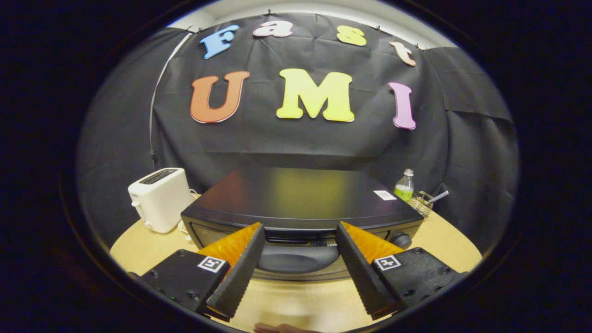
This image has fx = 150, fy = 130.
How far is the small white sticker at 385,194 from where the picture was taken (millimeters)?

216 millimetres

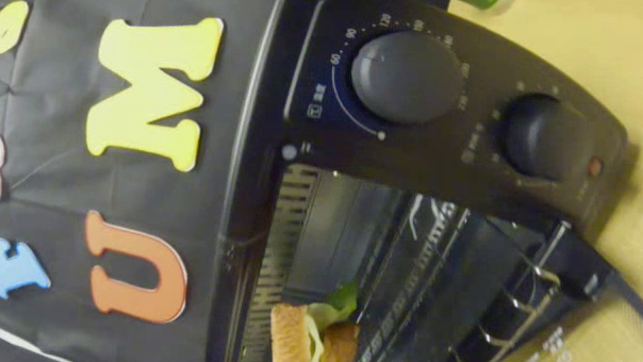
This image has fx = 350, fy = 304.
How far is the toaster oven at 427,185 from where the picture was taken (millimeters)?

118 millimetres

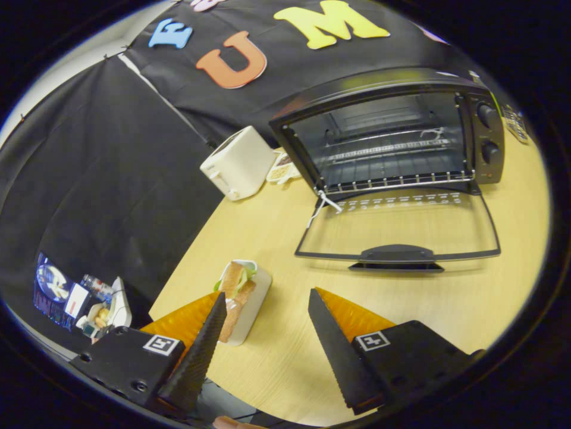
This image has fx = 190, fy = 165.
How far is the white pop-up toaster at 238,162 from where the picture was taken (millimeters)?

447 millimetres

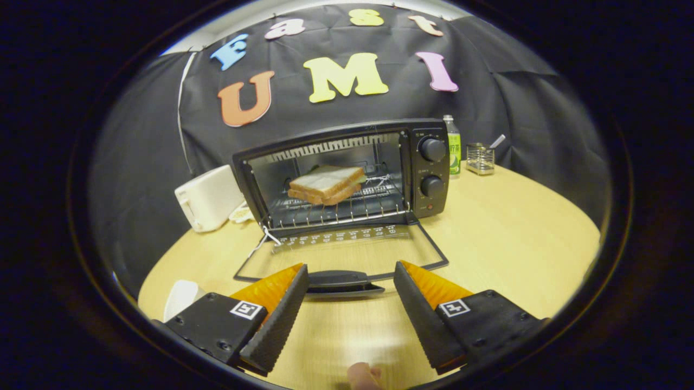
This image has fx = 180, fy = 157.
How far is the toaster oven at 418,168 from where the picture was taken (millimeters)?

233 millimetres

